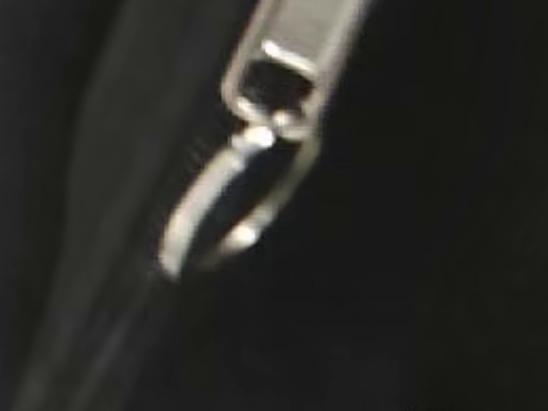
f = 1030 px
- true distance the point at (500, 159) to the point at (108, 279) (millimeters): 42
- distance camera to the point at (485, 163) (millimeters): 105
- depth at the point at (108, 279) (millimeters): 112
